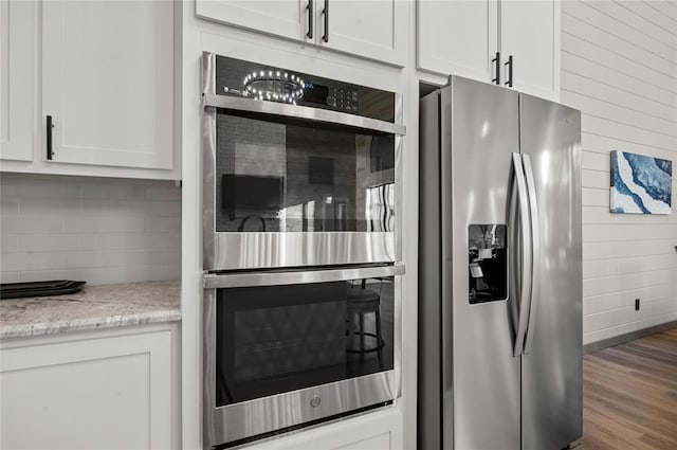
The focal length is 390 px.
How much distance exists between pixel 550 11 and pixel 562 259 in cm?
134

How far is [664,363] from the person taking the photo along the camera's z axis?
10.5 feet

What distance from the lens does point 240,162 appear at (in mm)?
1273

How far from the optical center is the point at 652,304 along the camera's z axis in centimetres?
404

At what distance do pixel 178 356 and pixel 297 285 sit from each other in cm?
45

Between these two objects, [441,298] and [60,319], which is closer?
[60,319]

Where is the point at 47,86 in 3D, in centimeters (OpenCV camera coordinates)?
(-105, -50, 139)

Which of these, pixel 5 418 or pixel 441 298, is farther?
pixel 441 298

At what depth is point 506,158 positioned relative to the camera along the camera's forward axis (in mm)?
1721

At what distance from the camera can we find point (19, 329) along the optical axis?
3.54 feet

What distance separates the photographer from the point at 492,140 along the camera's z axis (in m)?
1.68

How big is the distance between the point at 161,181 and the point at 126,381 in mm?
994

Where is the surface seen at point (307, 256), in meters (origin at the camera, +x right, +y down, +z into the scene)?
(-0.11, 0.11, 1.38)

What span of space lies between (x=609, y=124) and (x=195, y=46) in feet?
12.6

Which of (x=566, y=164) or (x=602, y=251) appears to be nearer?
(x=566, y=164)

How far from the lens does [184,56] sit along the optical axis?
1226 millimetres

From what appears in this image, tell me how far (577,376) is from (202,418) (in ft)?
6.10

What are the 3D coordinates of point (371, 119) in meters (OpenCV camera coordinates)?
(0.13, -0.42, 1.52)

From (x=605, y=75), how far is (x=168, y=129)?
3899 mm

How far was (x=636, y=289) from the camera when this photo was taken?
12.6ft

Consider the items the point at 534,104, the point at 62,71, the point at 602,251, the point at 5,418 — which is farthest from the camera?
the point at 602,251

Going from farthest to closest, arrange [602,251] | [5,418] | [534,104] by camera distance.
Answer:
[602,251], [534,104], [5,418]

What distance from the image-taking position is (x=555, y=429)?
6.25ft
